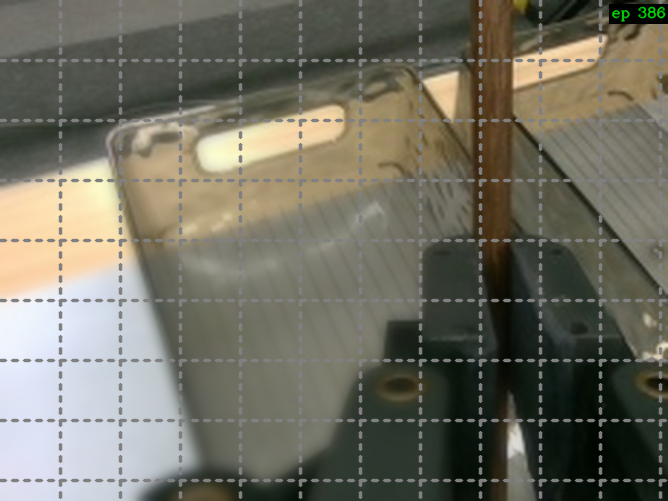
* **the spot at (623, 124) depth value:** 15.9 inches
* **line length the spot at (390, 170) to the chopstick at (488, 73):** 11.8 inches
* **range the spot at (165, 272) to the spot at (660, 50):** 13.2 inches
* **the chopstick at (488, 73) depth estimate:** 3.4 inches
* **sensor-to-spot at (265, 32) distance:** 61.4 inches
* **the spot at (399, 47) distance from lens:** 59.9 inches
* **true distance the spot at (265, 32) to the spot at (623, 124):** 50.8 inches
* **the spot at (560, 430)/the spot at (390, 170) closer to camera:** the spot at (560, 430)
